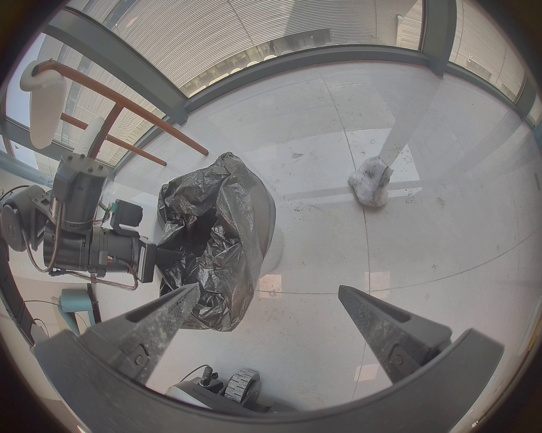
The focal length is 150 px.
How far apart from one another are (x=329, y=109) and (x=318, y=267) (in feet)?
1.63

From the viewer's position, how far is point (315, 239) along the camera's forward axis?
356 mm

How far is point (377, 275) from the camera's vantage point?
28.7 centimetres

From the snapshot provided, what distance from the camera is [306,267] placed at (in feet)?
1.15

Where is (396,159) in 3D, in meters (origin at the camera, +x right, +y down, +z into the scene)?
(0.348, -0.161, 0.307)

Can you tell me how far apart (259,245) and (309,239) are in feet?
0.72

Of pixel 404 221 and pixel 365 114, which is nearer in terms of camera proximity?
pixel 404 221

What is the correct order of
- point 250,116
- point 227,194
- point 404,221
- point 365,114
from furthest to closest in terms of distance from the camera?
point 250,116 → point 365,114 → point 404,221 → point 227,194

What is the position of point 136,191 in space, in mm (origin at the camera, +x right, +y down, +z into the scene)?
(-910, -176, 772)

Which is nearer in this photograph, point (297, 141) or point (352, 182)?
point (352, 182)

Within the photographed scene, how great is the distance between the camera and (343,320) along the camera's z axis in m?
0.29

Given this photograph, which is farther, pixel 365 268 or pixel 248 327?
pixel 248 327

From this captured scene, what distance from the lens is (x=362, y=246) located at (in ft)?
1.02

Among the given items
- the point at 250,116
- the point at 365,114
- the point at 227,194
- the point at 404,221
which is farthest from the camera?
the point at 250,116

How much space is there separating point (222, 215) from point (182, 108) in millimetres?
913

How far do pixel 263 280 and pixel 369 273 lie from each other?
0.27 metres

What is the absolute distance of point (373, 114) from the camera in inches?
13.50

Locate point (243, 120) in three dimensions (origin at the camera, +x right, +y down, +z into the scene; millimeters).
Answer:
(-107, -386, 516)

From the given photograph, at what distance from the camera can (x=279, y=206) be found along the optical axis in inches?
15.95

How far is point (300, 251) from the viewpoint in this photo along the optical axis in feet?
1.19

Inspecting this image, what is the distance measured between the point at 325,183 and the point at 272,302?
35.0 cm

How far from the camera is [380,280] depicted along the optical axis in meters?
0.28

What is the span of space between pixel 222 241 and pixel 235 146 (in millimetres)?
456
